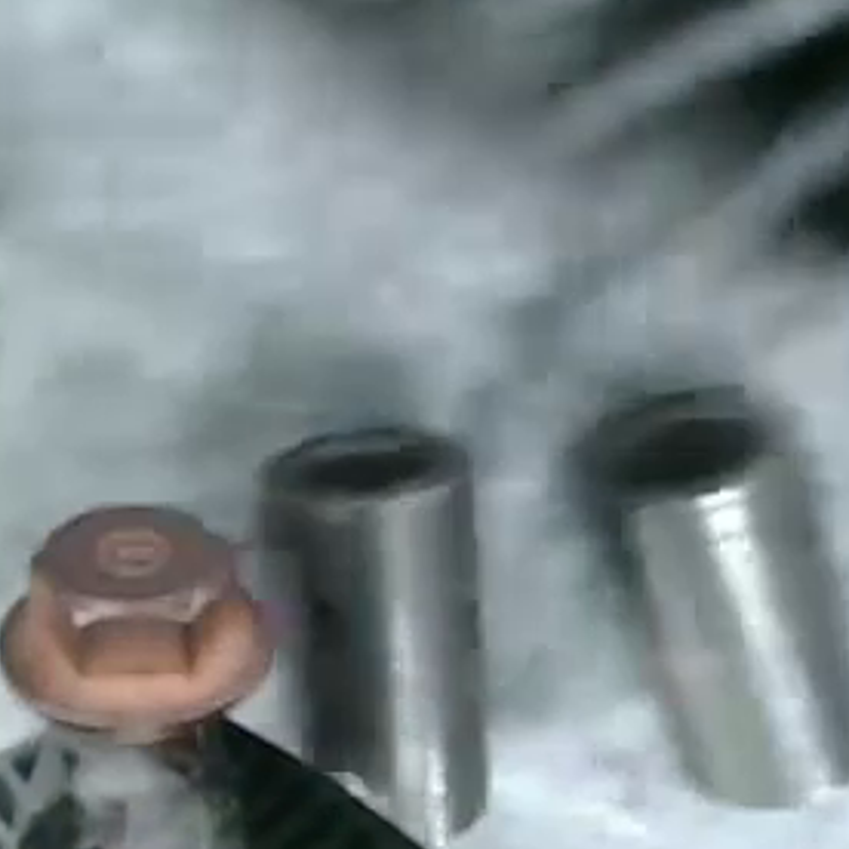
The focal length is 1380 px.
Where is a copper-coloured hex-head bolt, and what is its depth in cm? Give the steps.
Position in the image: (139, 638)
Opposite edges: (6, 676), (237, 575)
Apparent size = √((237 − 6)² + (676 − 575)²) = 252 px
Real size ≈ 2.1 cm
Depth = focal length × real size / apparent size = 1380 × 2.1 / 252 = 11.5 cm
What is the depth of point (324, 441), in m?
0.123
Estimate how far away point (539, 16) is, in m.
0.107
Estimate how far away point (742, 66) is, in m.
0.110
